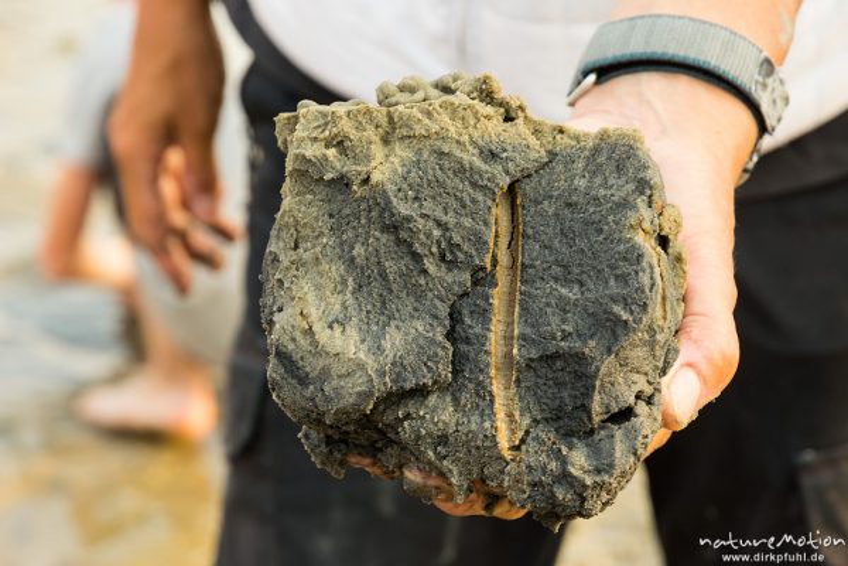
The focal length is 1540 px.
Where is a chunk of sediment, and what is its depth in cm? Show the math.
Pixel: (474, 292)
Opposite edges: (279, 118), (643, 453)
Span in pixels = √((643 - 279)² + (453 - 118)²) = 495 px
Physical span ≈ 16.5 cm
Distance = focal length · physical span / span in pixels = 1540 · 16.5 / 495 = 51.3 cm
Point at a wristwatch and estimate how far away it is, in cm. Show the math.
Pixel: (690, 60)
Opposite edges: (591, 40), (783, 88)
Span in pixels = √((783 - 591)² + (88 - 40)²) = 198 px
Physical span ≈ 6.8 cm
Distance = focal length · physical span / span in pixels = 1540 · 6.8 / 198 = 52.9 cm
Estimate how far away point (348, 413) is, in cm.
50.7
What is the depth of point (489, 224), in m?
0.51
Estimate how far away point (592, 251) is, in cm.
50.4
